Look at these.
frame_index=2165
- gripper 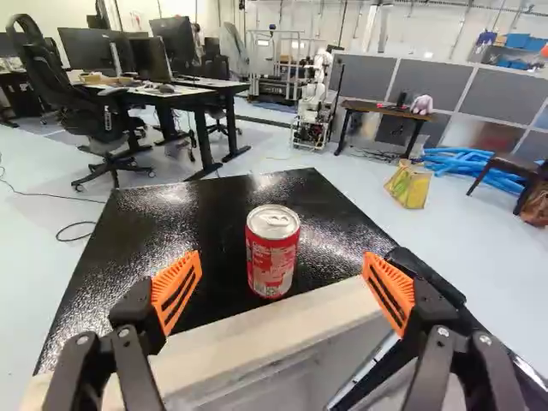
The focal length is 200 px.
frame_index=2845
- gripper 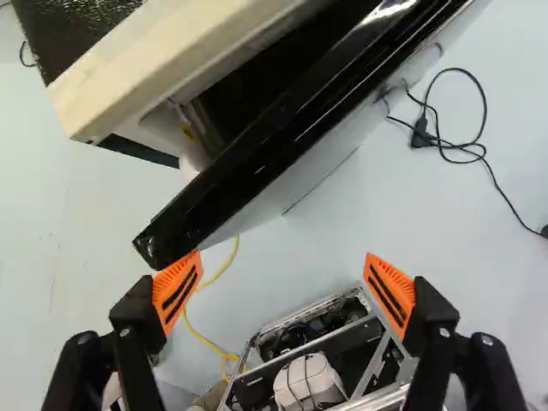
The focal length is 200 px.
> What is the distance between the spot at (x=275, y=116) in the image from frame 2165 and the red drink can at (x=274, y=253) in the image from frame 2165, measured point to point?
15.7 feet
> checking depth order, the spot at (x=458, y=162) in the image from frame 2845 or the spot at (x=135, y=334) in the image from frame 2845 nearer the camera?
the spot at (x=135, y=334) in the image from frame 2845
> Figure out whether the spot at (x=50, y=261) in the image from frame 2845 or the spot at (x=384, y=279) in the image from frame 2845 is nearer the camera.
the spot at (x=384, y=279) in the image from frame 2845
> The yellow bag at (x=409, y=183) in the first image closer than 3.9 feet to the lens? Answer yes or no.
no
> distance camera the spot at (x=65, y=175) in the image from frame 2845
3.4 feet
